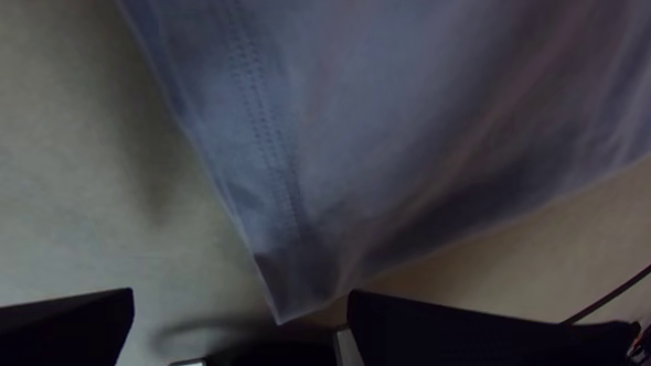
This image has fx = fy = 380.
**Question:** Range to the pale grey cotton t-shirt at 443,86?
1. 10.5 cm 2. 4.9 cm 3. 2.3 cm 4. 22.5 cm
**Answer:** 1

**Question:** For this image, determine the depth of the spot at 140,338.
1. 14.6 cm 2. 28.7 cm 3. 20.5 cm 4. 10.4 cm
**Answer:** 1

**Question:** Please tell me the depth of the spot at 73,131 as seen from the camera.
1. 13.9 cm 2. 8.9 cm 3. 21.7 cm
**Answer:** 2

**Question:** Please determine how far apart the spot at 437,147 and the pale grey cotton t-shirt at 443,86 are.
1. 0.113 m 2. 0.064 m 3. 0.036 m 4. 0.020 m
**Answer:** 4

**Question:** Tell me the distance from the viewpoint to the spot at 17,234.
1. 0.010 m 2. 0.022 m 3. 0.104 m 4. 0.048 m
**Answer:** 3

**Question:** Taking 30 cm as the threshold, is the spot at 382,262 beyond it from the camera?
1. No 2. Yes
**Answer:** 1

